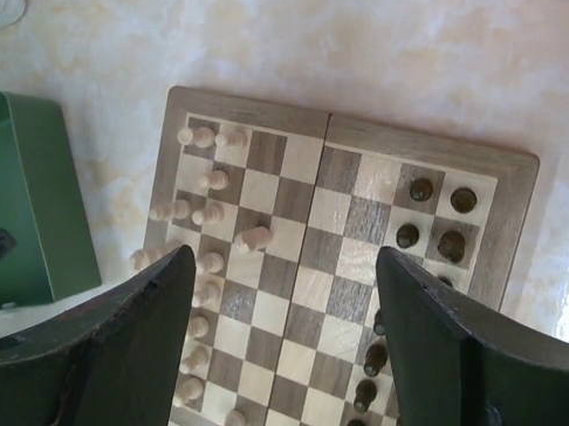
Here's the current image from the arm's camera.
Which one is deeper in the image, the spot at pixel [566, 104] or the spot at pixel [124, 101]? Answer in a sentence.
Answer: Seen from the camera, of the spot at pixel [124, 101] and the spot at pixel [566, 104] the further one is the spot at pixel [124, 101].
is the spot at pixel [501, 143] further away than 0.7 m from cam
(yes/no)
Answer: no
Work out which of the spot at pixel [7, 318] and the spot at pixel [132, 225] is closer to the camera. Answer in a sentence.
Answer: Comparing how far the spot at pixel [7, 318] and the spot at pixel [132, 225] are from the camera, the nearer is the spot at pixel [132, 225].
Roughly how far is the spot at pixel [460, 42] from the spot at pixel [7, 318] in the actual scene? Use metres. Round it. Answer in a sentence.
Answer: Going straight from the spot at pixel [460, 42] to the spot at pixel [7, 318] covers 0.53 m.
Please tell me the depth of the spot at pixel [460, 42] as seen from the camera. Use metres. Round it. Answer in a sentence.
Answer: Looking through the camera, the spot at pixel [460, 42] is about 0.32 m away.
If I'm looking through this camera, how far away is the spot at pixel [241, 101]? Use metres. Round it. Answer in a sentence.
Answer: The spot at pixel [241, 101] sits 0.36 m from the camera.
